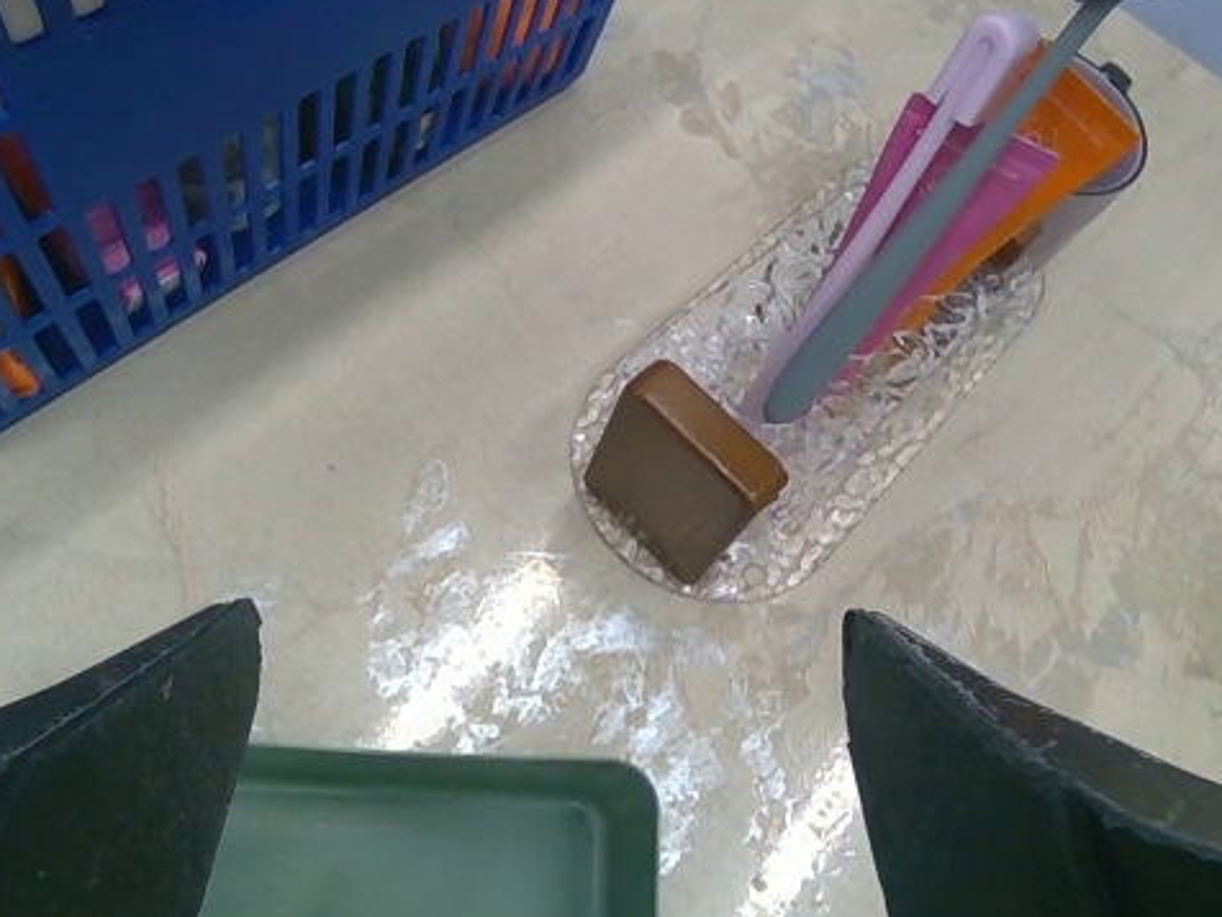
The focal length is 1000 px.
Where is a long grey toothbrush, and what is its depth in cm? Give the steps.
Position in the image: (851, 319)
Edges: (772, 422), (1096, 1)
Span in the image = √((1096 - 772)² + (422 - 1)²) = 531 px
Actual span ≈ 15.5 cm
Distance = focal length × actual span / span in the image = 1000 × 15.5 / 531 = 29.2 cm
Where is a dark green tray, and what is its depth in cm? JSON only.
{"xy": [422, 915], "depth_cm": 31.6}
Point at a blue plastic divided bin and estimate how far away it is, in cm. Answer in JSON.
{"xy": [68, 106], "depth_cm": 25.7}
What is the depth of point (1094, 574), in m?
0.43
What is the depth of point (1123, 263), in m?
0.52
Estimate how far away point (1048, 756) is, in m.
0.09
